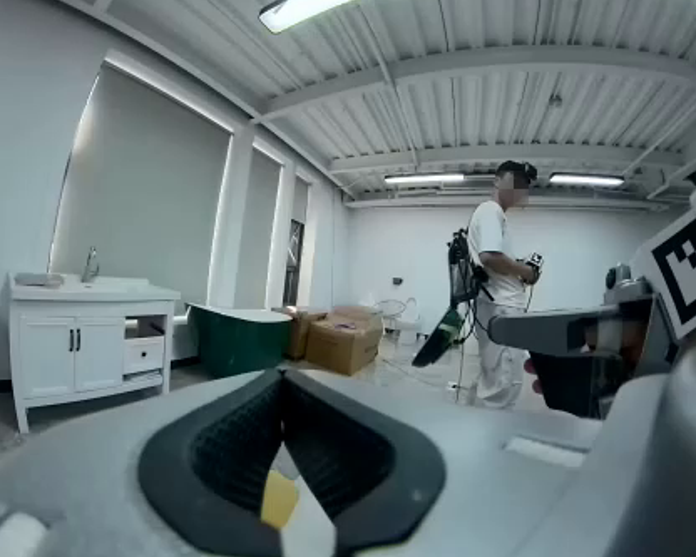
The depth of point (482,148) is 281 centimeters.
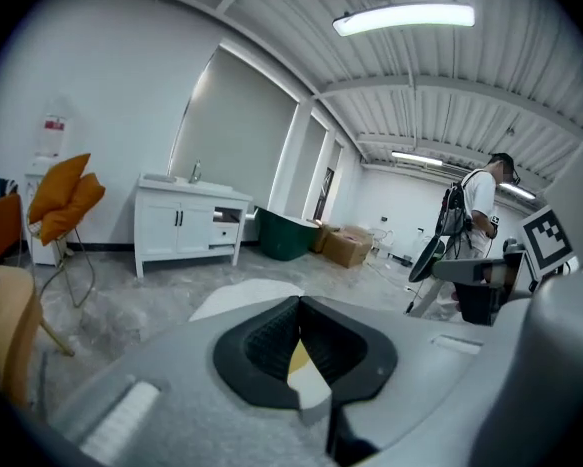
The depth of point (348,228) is 261 centimeters.
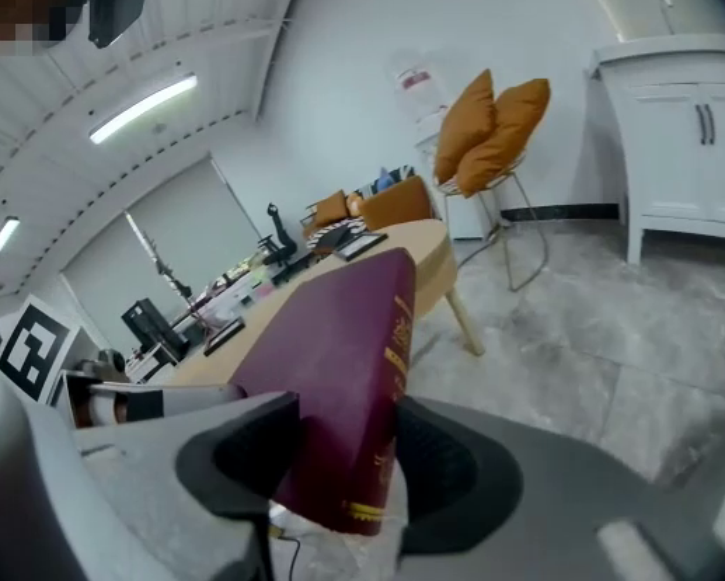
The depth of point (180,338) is 260 centimeters.
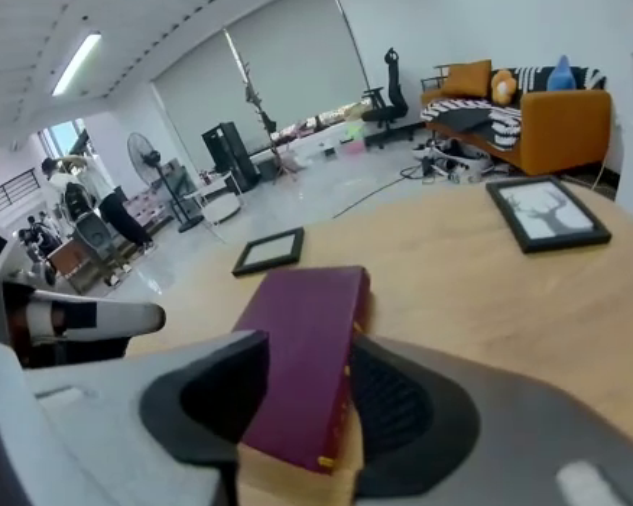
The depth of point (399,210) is 43 centimeters.
